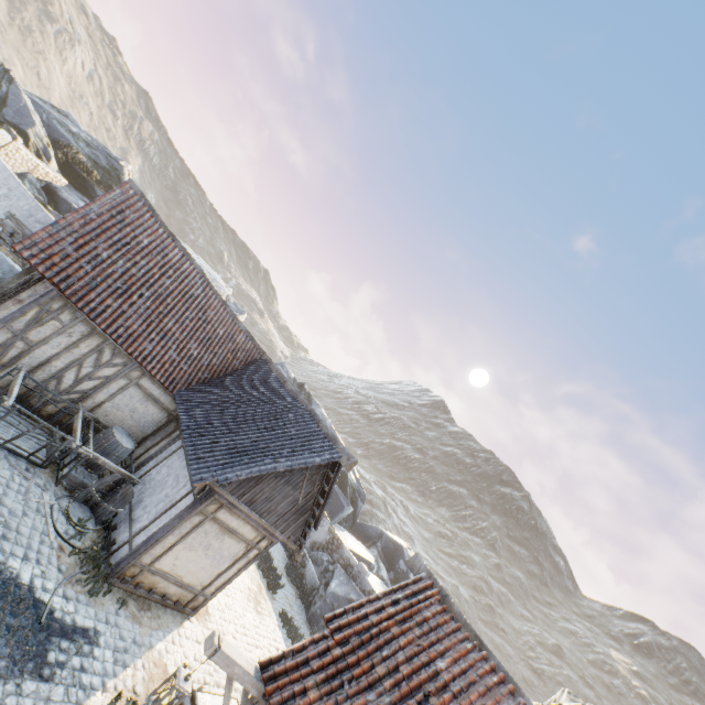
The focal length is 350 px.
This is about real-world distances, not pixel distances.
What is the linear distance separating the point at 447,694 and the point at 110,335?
1094cm

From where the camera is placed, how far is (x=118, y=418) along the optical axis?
10820 millimetres

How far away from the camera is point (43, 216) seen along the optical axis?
42.4 feet

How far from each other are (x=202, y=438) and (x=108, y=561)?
11.1 feet

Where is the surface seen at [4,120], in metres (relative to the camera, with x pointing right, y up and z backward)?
(-17.87, 11.92, -18.12)

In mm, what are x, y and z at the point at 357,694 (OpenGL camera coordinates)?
(77, -5284, -5445)

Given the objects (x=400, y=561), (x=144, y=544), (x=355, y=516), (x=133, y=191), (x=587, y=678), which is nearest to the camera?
(x=144, y=544)

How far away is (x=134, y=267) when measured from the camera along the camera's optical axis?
10703 mm

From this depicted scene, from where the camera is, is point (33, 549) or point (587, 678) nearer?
point (33, 549)

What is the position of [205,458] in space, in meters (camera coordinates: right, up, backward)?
(-3.63, -2.62, -8.70)

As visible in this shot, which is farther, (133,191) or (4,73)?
(4,73)

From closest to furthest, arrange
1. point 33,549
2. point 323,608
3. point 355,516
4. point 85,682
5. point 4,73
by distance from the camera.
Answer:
point 85,682
point 33,549
point 323,608
point 4,73
point 355,516

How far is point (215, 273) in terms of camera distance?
3272cm

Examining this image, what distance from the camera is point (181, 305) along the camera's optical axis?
1206 cm

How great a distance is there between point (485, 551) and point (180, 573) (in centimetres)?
8348

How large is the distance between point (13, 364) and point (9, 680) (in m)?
6.92

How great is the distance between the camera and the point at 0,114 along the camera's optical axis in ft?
58.9

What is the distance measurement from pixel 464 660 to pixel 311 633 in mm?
12453

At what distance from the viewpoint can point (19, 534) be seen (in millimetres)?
7012

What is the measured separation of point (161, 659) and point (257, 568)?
26.8 feet

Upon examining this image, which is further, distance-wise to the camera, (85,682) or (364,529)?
(364,529)

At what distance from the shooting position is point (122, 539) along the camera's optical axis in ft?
28.9

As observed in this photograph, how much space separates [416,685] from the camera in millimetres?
5703
